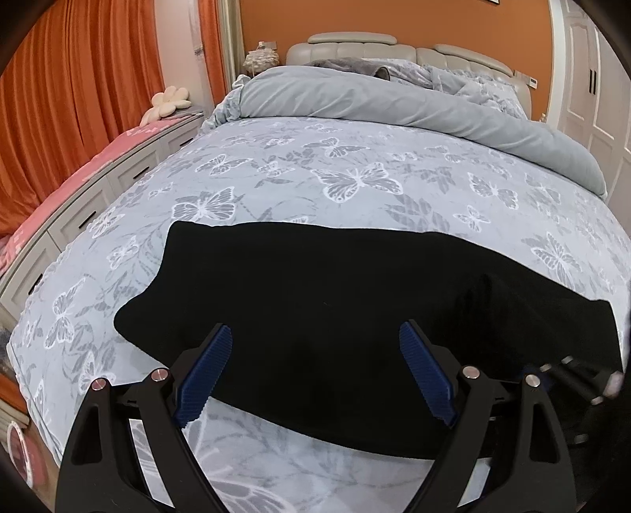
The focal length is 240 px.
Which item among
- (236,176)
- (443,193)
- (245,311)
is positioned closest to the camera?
(245,311)

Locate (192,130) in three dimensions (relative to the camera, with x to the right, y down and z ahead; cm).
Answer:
(-94.1, -98.3, 152.9)

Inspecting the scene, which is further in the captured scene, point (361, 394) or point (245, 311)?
point (245, 311)

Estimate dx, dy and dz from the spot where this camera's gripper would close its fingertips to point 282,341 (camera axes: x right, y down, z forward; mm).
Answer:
(-27, 36, 65)

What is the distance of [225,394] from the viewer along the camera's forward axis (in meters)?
0.165

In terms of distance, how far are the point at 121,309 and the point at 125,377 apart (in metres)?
0.077

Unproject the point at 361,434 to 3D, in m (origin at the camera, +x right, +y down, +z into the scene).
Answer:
(0.035, 0.130, 0.141)

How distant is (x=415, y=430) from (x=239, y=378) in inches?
5.75

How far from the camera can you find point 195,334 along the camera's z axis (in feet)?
0.642

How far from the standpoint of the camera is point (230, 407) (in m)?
0.167

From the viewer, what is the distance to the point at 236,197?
1.310 feet

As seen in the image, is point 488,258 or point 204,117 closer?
point 488,258

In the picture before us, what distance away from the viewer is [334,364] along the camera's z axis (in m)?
0.181

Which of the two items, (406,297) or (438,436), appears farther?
(406,297)

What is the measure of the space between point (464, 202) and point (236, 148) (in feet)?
1.870

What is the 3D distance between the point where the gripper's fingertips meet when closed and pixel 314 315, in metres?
0.081

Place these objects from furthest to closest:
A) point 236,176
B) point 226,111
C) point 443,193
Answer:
point 226,111 > point 236,176 > point 443,193

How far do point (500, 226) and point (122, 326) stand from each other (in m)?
0.542

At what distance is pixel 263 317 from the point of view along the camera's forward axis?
0.211 m

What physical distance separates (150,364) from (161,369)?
0.586 ft

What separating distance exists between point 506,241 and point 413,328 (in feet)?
1.044

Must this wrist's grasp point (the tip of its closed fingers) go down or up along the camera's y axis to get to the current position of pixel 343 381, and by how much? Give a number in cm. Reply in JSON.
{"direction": "down", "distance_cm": 6.2}

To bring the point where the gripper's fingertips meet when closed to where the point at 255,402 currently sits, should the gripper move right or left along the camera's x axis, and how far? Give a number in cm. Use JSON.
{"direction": "left", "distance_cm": 4.6}

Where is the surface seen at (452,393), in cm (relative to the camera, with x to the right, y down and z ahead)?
(4.6, 4.5, 6.2)

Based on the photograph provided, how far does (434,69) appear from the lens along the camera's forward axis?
0.871 m

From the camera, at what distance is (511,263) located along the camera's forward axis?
230mm

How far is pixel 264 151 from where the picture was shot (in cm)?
55.7
